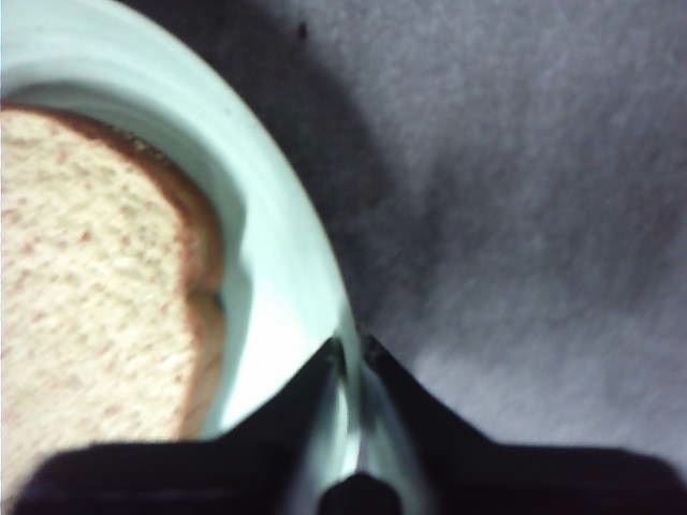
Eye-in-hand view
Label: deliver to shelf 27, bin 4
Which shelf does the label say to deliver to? The label says to deliver to shelf 27.
Where along the depth axis is the bread at (86, 279), counting from the camera? approximately 136mm
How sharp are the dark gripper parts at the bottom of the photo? Blurry and out of focus
Tell me the distance from the viewpoint to pixel (344, 324). approximately 130mm
which is deeper pixel (57, 305) or pixel (466, 473) pixel (57, 305)
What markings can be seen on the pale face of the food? Small reddish-brown specks
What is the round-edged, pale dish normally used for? Holding or serving food
